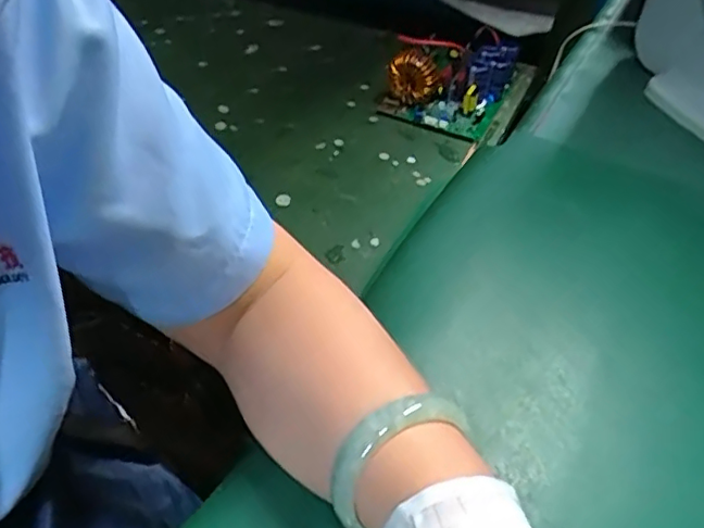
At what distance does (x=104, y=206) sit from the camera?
10.56 inches

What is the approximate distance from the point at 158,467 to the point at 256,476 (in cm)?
21.4

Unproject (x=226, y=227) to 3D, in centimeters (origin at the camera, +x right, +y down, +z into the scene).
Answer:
(-6.2, -1.8, 30.8)

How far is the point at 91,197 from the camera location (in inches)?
10.37

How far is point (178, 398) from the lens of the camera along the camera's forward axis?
80.2cm

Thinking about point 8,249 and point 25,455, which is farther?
point 25,455

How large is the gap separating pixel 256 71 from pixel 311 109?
0.118 m

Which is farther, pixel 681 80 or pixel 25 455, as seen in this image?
pixel 681 80

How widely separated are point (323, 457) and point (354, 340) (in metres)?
0.058

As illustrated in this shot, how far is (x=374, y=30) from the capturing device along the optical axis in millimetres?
923

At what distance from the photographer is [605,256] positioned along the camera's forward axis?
2.218 feet

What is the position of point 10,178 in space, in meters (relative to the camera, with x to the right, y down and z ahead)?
(-0.125, -0.031, 0.228)

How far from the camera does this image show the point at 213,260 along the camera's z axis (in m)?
0.305

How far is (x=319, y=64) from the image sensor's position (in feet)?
2.815

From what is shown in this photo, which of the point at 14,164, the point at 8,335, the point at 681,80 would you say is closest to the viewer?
the point at 14,164

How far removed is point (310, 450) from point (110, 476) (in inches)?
8.95

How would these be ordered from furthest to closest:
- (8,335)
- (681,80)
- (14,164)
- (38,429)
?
1. (681,80)
2. (38,429)
3. (8,335)
4. (14,164)

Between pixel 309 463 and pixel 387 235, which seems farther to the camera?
pixel 387 235

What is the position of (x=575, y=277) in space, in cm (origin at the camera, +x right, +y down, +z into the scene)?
(26.3, 1.6, 73.1)

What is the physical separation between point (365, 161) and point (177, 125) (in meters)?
0.423

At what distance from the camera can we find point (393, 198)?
65.5 centimetres

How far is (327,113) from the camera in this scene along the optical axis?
77.7 centimetres

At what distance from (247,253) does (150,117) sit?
8.0 cm
